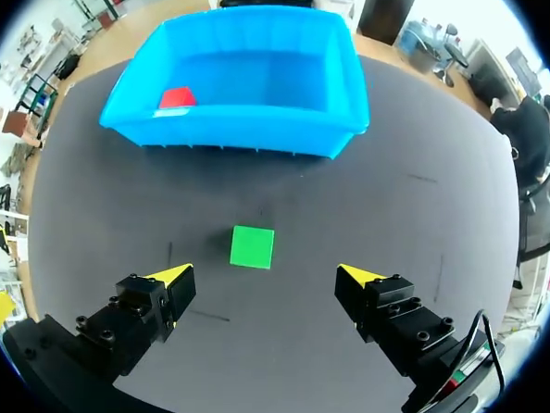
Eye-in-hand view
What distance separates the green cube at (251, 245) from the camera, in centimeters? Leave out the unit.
14.1
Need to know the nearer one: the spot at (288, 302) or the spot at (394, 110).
spot at (288, 302)
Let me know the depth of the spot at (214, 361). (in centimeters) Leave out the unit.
15.2
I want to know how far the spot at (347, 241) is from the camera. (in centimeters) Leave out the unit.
16.8
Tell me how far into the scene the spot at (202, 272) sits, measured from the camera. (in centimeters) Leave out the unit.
16.6
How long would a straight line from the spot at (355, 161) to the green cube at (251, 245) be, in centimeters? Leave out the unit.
12.6
